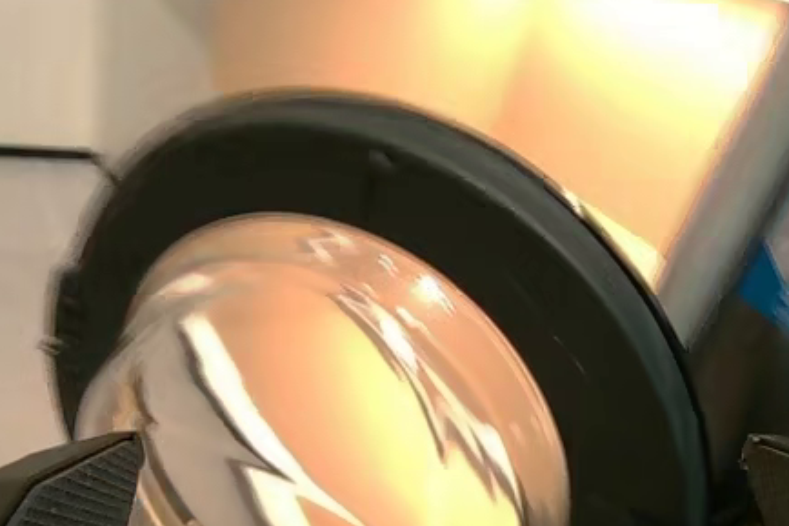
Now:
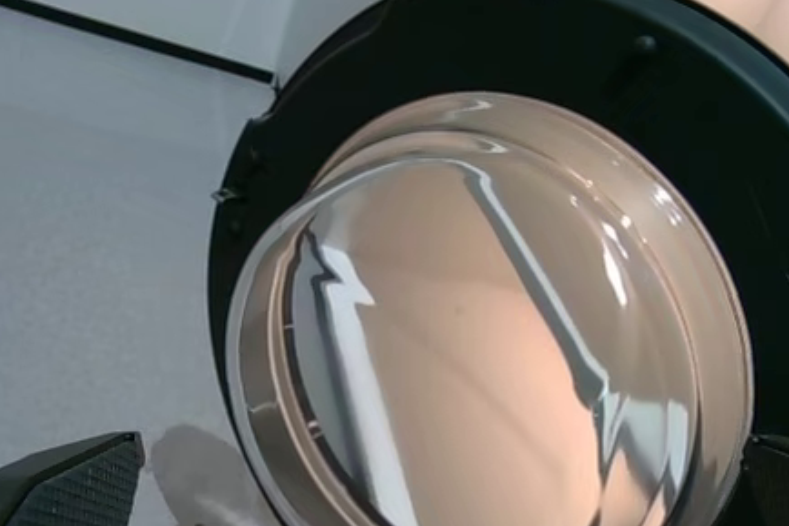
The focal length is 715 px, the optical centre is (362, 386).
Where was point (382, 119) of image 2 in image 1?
[174, 251]
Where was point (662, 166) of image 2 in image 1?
[425, 256]
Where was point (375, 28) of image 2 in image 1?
[143, 171]
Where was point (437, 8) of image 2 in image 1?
[192, 148]
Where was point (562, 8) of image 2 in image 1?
[300, 136]
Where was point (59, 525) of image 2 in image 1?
on the gripper
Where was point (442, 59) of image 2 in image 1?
[211, 191]
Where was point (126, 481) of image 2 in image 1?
on the gripper
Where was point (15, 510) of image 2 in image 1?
on the gripper
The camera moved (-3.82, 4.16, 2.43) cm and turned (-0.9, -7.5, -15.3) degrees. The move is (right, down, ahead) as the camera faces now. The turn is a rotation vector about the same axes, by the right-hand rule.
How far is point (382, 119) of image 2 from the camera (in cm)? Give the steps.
In image 1: (174, 251)
Lens distortion: small
Corrected for the turn = (174, 251) rotated by (0.9, 7.5, 15.3) degrees = (312, 211)
Shift in y = 211 − 119 = 92 px
Pixels from centre = 211 − 386 = -175 px
Depth = (focal length × move down − pixels from centre × move ahead) / shift = (715 × 4.16 − (-175) × 2.43) / 92 = (2974.4 − (-425.25)) / 92 = 3399.65 / 92 = 37.0 cm
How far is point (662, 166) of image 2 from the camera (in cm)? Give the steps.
In image 1: (425, 256)
Lens distortion: small
Corrected for the turn = (425, 256) rotated by (0.9, 7.5, 15.3) degrees = (555, 276)
Shift in y = 276 − 166 = 110 px
Pixels from centre = 276 − 386 = -110 px
Depth = (focal length × move down − pixels from centre × move ahead) / shift = (715 × 4.16 − (-110) × 2.43) / 110 = (2974.4 − (-267.3)) / 110 = 3241.7 / 110 = 29.5 cm
